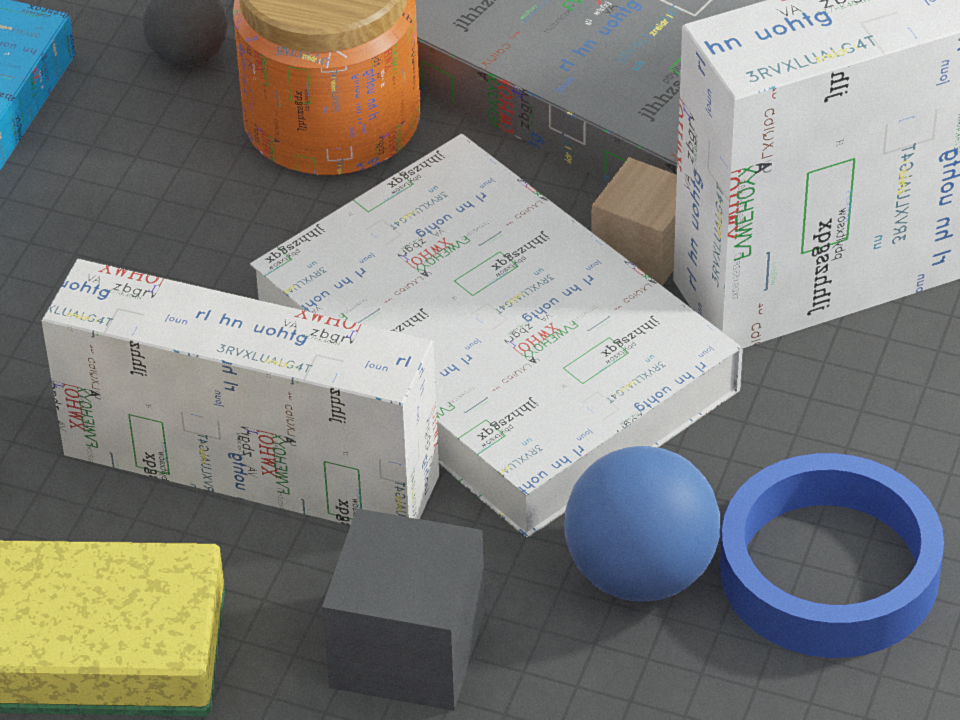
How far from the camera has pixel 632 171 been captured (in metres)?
1.537

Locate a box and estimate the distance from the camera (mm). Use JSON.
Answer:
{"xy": [242, 395], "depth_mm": 1398}

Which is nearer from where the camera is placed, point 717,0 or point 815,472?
point 815,472

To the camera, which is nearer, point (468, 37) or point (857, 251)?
point (857, 251)

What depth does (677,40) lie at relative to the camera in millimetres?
1606

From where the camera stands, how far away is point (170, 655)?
1.352 metres

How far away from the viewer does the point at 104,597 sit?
4.508ft

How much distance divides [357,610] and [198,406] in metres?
0.134

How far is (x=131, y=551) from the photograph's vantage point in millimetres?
1391

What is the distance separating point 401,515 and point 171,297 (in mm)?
138

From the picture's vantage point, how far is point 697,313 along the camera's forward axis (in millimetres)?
1485

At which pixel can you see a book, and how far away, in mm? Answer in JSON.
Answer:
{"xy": [510, 325], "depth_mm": 1480}

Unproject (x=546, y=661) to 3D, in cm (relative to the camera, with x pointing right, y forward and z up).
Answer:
(2.8, 138.5, -12.8)

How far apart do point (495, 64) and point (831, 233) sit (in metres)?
0.213

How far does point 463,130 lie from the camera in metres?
1.613

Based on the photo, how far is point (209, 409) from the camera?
4.632ft

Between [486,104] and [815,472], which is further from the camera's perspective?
[486,104]

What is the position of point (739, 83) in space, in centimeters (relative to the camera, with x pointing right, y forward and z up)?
(11.1, 139.5, 11.9)

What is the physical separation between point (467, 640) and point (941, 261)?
313 mm
